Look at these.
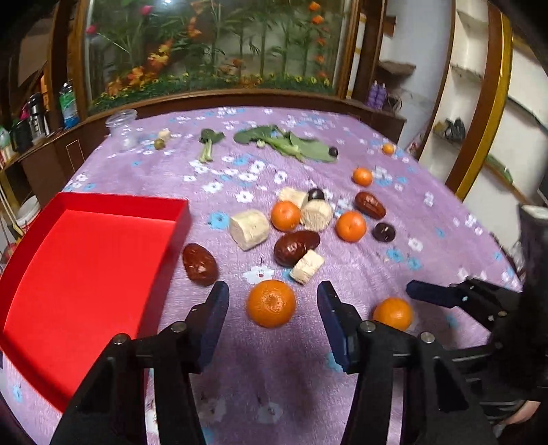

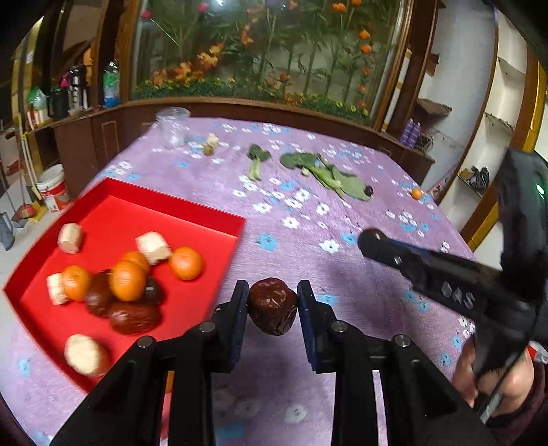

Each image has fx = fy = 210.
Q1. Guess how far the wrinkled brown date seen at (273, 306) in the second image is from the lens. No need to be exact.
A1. 11 centimeters from the camera.

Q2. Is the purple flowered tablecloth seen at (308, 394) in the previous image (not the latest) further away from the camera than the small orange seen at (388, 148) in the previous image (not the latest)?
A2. nope

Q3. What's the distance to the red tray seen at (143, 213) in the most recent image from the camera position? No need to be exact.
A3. That's 25 centimeters.

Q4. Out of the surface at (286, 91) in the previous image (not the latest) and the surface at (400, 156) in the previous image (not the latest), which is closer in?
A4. The surface at (400, 156) in the previous image (not the latest), I think.

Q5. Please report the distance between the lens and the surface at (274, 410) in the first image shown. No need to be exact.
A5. Around 11 centimeters.

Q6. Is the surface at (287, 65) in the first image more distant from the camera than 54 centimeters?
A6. yep

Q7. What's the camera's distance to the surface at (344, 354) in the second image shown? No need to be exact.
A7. It's 6 centimeters away.

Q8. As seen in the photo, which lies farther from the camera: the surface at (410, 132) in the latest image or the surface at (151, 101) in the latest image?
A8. The surface at (410, 132) in the latest image, I'd say.

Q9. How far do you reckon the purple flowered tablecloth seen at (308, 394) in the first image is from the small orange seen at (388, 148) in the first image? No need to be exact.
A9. The distance is about 56 centimeters.

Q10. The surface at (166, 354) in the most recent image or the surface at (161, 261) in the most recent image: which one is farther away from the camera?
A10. The surface at (161, 261) in the most recent image.

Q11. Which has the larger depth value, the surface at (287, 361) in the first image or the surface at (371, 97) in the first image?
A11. Looks like the surface at (371, 97) in the first image.

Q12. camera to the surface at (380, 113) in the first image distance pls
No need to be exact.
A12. 126 centimeters, roughly.

